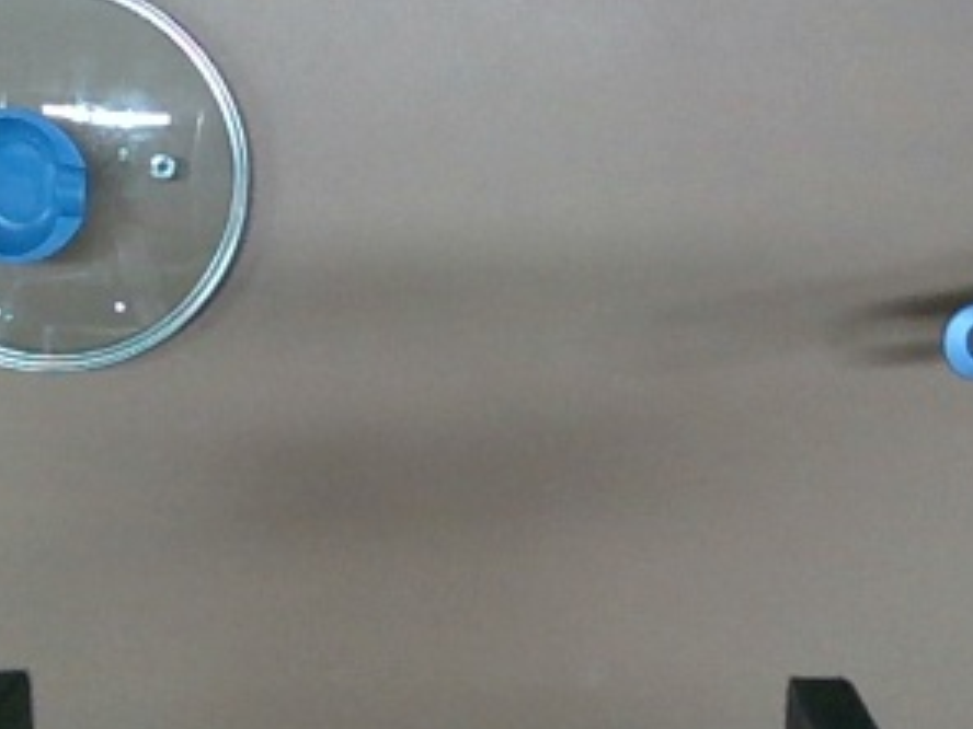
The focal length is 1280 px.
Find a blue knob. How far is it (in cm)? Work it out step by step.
Position in the image: (14, 169)
Edge pixels: (13, 110), (13, 261)
Span in the image = 261 − 110 = 151 px
Actual span ≈ 5.9 cm
Depth = focal length × actual span / span in the image = 1280 × 5.9 / 151 = 50.0 cm
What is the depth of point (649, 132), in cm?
55.7
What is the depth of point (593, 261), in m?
0.564
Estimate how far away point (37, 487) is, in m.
0.568
